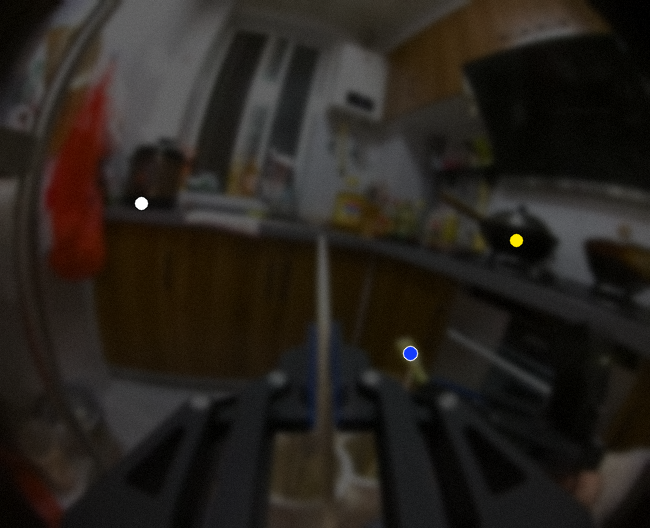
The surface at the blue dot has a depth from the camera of twenty centimetres.
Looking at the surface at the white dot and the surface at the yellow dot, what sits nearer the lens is the surface at the yellow dot.
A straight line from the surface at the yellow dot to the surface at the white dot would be one hundred thirty-seven centimetres long.
